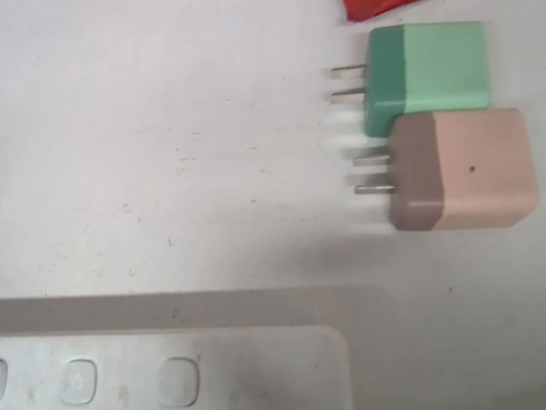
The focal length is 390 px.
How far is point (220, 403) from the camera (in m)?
0.140
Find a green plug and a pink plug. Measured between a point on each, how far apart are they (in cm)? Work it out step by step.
Green plug: at (427, 72), depth ≈ 16.1 cm
Pink plug: at (461, 169), depth ≈ 14.7 cm
Difference across the image ≈ 4.0 cm
Depth difference = 16.1 − 14.7 = 1.4 cm
Straight-line distance = √(difference across the image² + depth difference²) = √(4.0² + 1.4²) = 4.2 cm
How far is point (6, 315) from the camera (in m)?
0.208
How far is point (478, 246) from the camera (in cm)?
16.1
